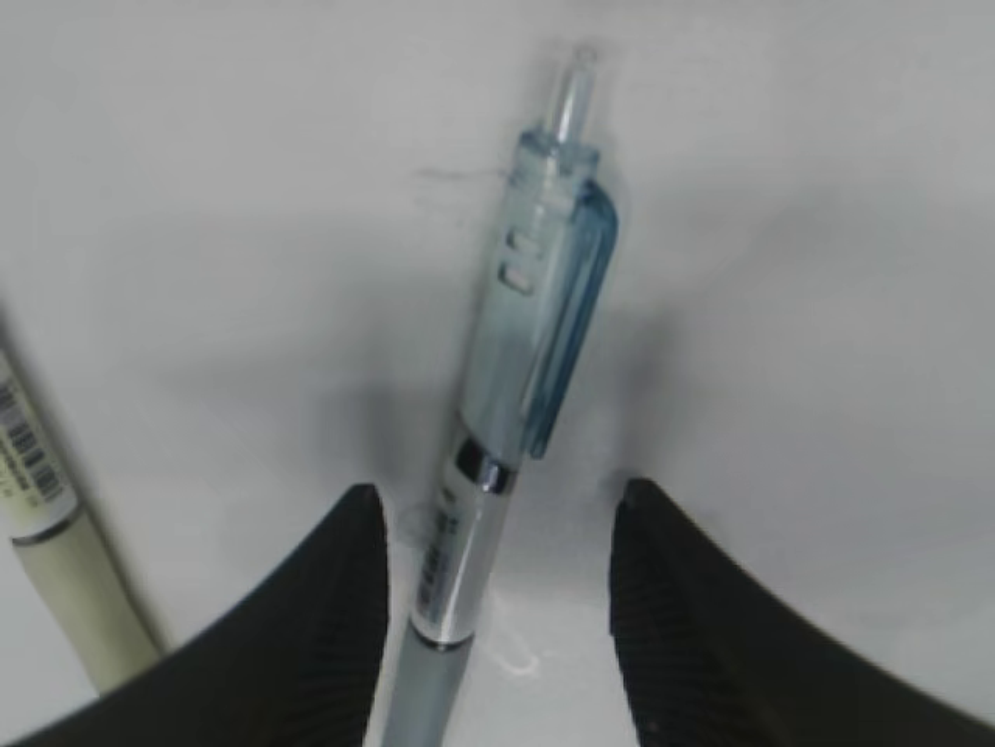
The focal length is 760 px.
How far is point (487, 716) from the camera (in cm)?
15.3
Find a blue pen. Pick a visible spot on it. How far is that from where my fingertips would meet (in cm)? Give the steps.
Where the fingertips would meet: at (493, 504), depth ~ 12.1 cm
Blue pen: at (513, 375), depth ~ 10.9 cm
Ahead = object depth - fingertip depth = 10.9 - 12.1 = -1.2 cm
Right of the fingertips ~ 0.3 cm
Down from the fingertips ~ -2.1 cm
Total distance = sqrt(ahead**2 + right**2 + down**2) = sqrt((-1.2)**2 + 0.3**2 + (-2.1)**2) = 2.4 cm
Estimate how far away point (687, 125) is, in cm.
10.0
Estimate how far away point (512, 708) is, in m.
0.151
